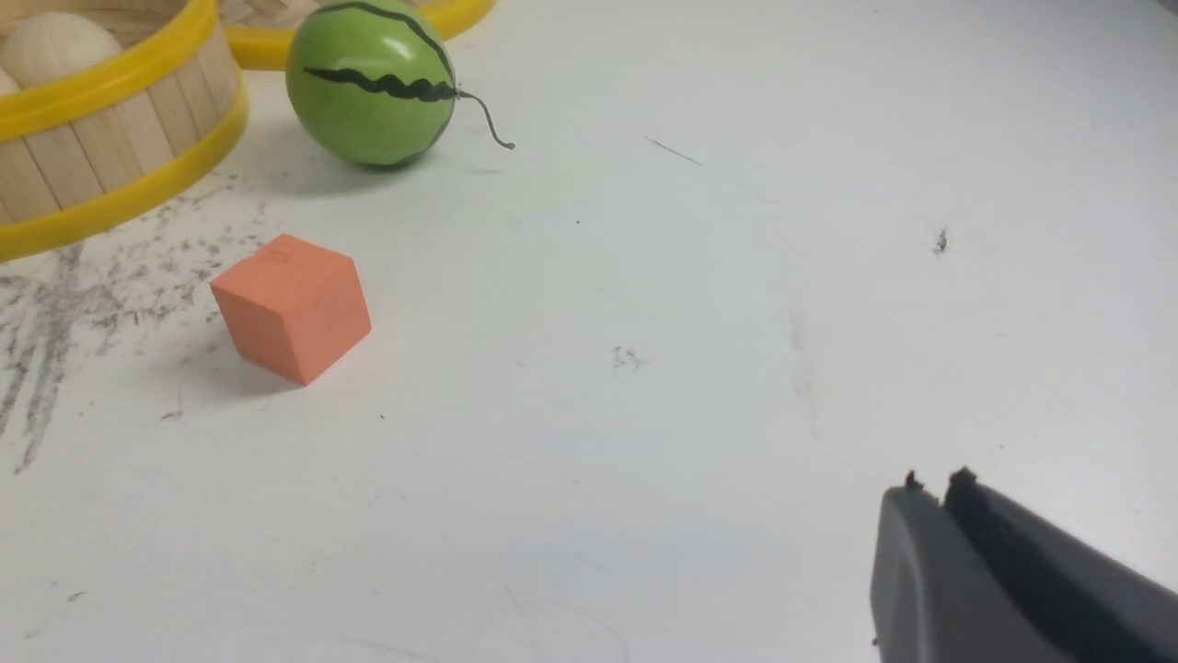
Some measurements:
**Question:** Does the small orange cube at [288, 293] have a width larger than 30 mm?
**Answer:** Yes

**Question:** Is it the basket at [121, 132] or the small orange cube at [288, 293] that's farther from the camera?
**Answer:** The basket

